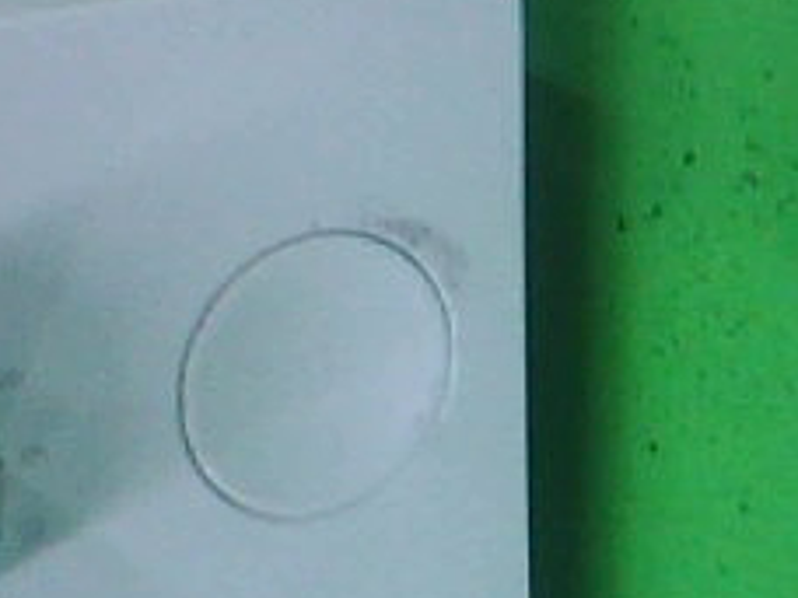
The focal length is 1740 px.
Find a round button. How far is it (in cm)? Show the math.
Pixel: (316, 372)
Opposite edges: (225, 495), (405, 250)
Size in pixels = sqrt((405 - 225)^2 + (495 - 250)^2) = 304 px
True size ≈ 3.5 cm
Depth = focal length * true size / size in pixels = 1740 * 3.5 / 304 = 20.0 cm
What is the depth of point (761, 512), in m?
0.20
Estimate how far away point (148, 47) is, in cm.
18.1
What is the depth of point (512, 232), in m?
0.21
